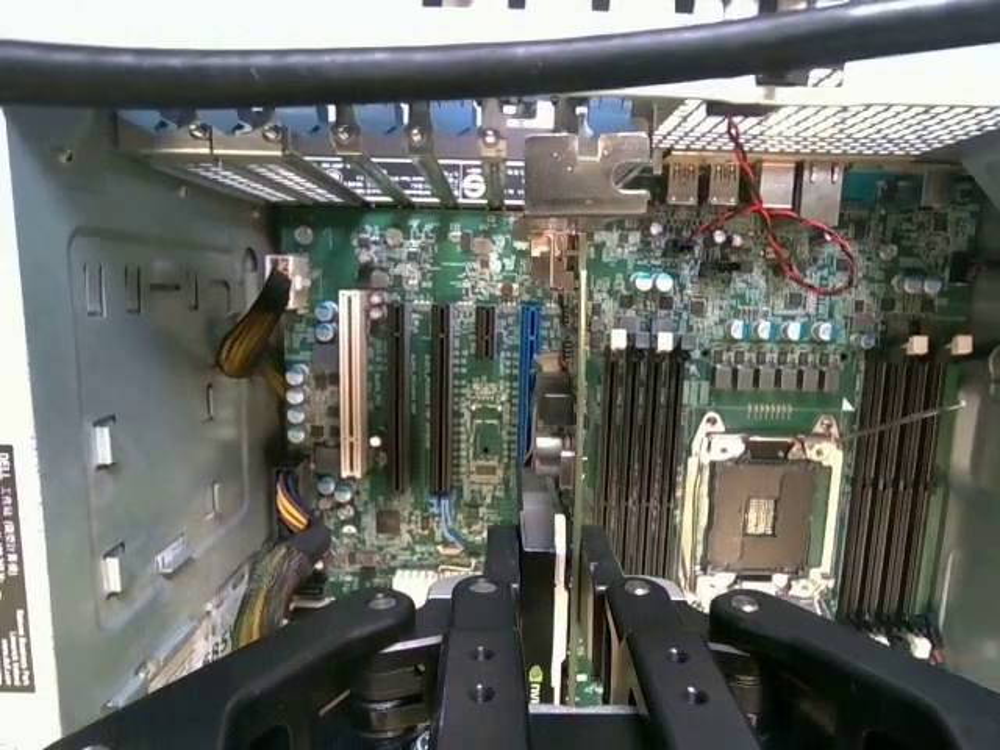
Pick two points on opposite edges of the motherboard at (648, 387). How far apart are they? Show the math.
Actual size ≈ 31.4 cm
Edge pixels: (286, 371), (950, 402)
Size in the image = √((950 − 286)² + (402 − 371)²) = 665 px
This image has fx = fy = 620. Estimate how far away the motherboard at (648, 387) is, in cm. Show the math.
Depth = focal length × actual size ÷ size in the image = 620 × 31.4 ÷ 665 = 29.3 cm
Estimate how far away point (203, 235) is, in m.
0.225
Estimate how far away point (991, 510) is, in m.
0.274
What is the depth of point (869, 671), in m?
0.084
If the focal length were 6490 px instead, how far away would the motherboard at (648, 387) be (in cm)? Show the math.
Depth = focal length × actual size ÷ size in the image = 6490 × 31.4 ÷ 665 = 306.4 cm
